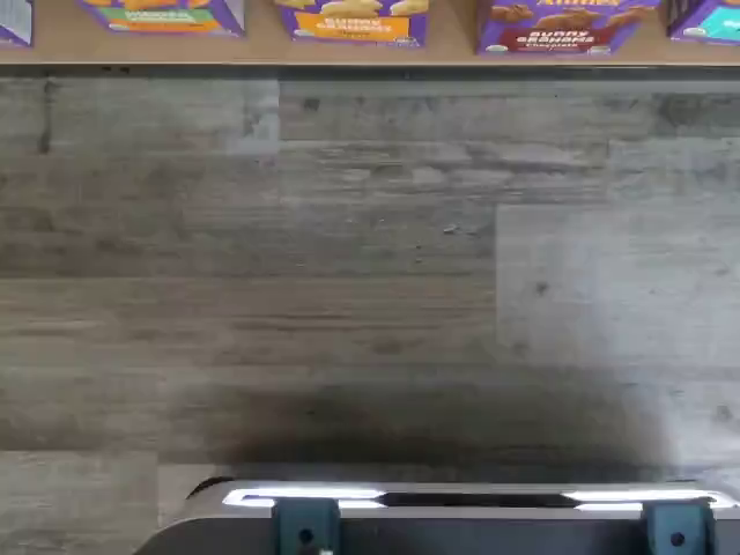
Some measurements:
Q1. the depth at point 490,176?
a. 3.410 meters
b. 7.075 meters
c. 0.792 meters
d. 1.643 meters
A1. c.

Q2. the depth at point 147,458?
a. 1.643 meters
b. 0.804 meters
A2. b.

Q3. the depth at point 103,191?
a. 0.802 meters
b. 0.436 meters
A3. a.

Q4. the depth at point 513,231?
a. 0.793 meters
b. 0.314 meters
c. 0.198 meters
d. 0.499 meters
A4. a.

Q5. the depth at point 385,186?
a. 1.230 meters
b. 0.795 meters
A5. b.

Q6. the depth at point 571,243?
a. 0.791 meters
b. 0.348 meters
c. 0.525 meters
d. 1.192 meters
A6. a.

